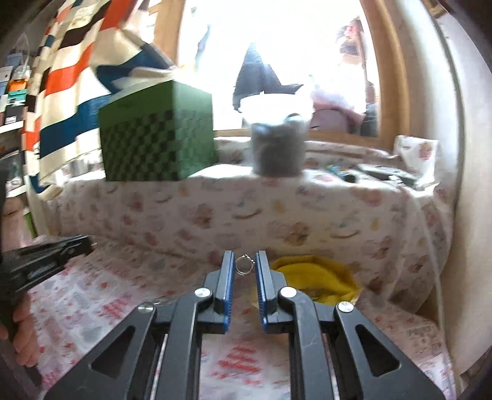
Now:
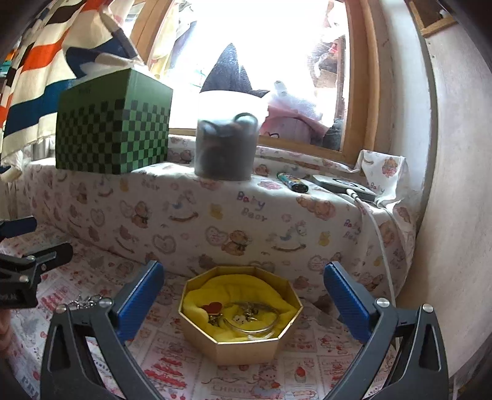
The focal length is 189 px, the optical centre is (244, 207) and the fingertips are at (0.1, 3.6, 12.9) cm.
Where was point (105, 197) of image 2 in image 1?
[162, 203]
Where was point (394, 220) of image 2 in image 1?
[434, 201]
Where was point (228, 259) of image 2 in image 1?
[291, 249]
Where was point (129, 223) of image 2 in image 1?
[190, 225]
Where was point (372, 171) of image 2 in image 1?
[410, 156]
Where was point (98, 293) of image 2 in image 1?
[164, 294]
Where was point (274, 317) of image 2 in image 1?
[336, 299]
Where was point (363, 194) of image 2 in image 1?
[404, 179]
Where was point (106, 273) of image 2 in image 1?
[169, 275]
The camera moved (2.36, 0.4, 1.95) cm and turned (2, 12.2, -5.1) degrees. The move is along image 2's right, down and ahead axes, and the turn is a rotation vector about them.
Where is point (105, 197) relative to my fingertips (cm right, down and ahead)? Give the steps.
Same point in image 1: (162, 203)
Lens distortion: too large to triangulate
Estimated depth ≈ 21.9 cm
Right of the camera ≈ -20.4 cm
Down from the camera ≈ -1.5 cm
Offset = (right, down, depth) − fingertips = (-20.4, -1.5, 21.9) − (0.1, 3.6, 12.9) = (-20.5, -5.1, 9.0) cm
Is that point where the fingertips would close? no
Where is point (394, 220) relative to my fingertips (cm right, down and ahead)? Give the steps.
Same point in image 1: (434, 201)
Lens distortion: too large to triangulate
Estimated depth ≈ 18.4 cm
Right of the camera ≈ 19.2 cm
Down from the camera ≈ 1.6 cm
Offset = (right, down, depth) − fingertips = (19.2, 1.6, 18.4) − (0.1, 3.6, 12.9) = (19.1, -2.0, 5.5) cm
Is that point where the fingertips would close? no
